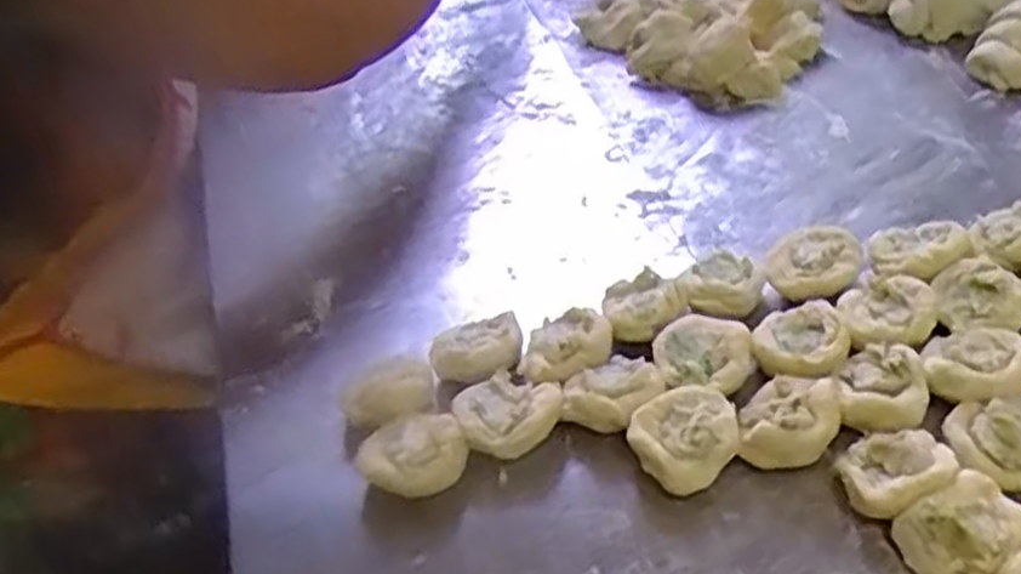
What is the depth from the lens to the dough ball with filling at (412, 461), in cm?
46.3
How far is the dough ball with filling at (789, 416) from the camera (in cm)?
45.8
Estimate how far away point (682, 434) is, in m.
0.44
